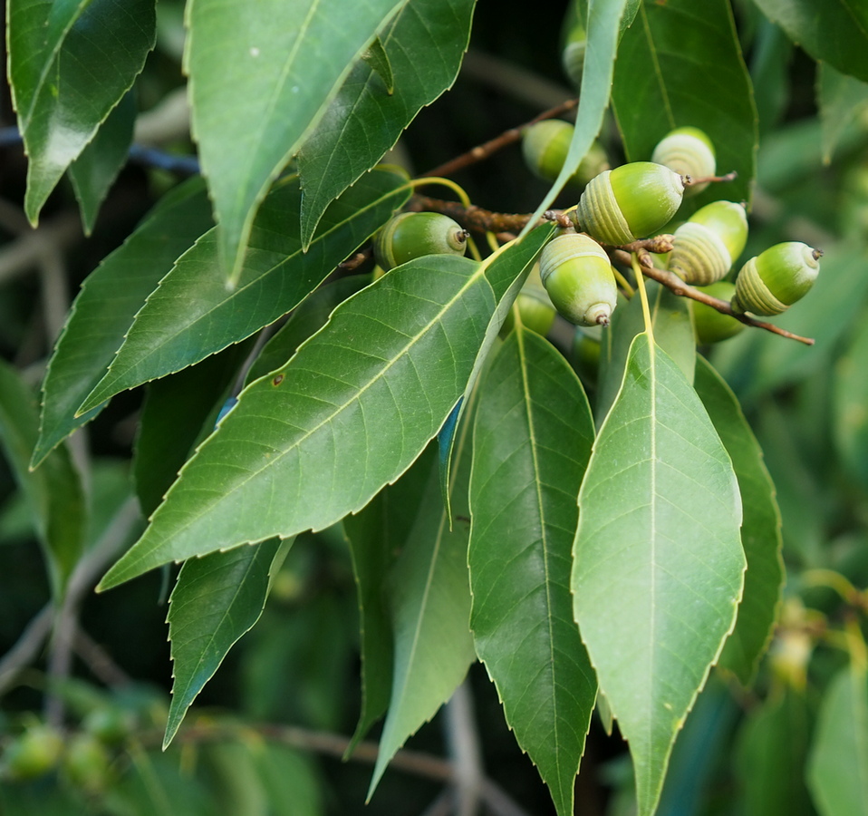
Estimate the camera's range to the brown twig at (700, 295). Use metres. Number only.
=> 0.253
What's the distance between point (202, 3) and the acorn cluster at (651, 211) in metres? Number only.
=> 0.087
Find the distance between the acorn cluster at (651, 211) and the camera. Use metres. Number only.
=> 0.237
Measured from the camera, is the drooping leaf at (328, 416) farther than the slender stem at (496, 142)? Return a boolean.
=> False
Give me the difference in range between point (557, 387) and point (235, 99), the first being farther. Use metres. Number only.
=> 0.057
I want to know how far point (202, 3) is from the camera. Use metres. Number only.
=> 0.201
